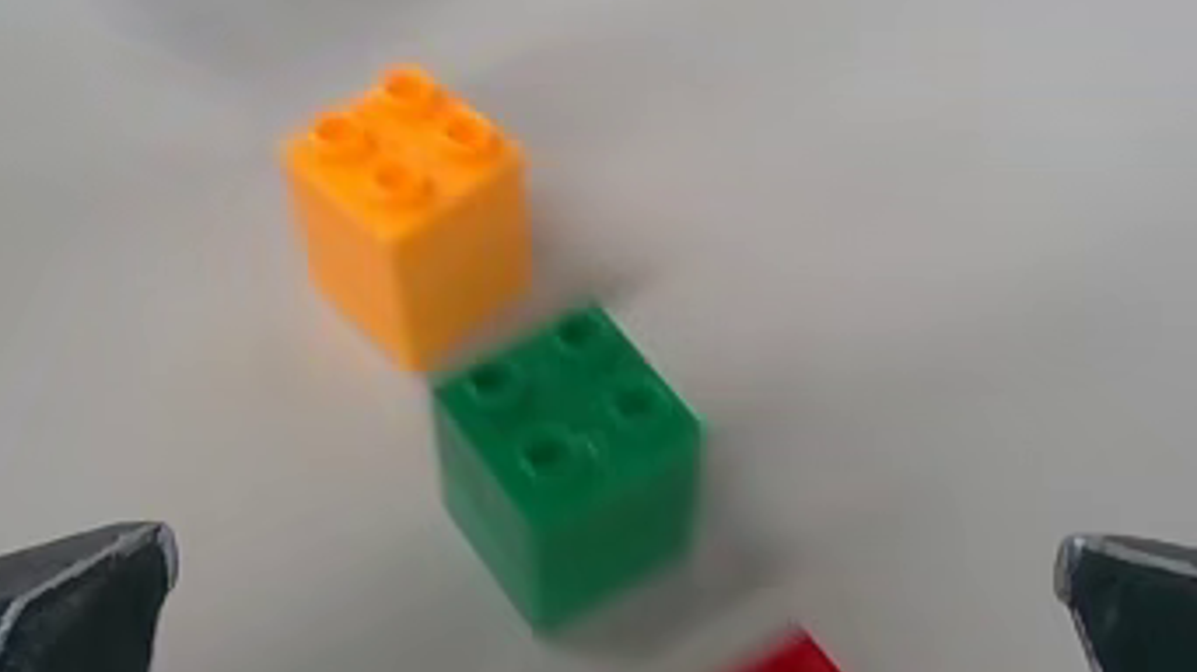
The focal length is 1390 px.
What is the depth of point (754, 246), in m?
0.262
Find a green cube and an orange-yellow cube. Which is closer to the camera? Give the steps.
Green cube: pixel (568, 446), depth ≈ 20.4 cm
Orange-yellow cube: pixel (404, 176), depth ≈ 23.1 cm
Comparison: 20.4 < 23.1
Closer: green cube
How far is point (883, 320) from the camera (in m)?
0.251
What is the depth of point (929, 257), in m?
0.260
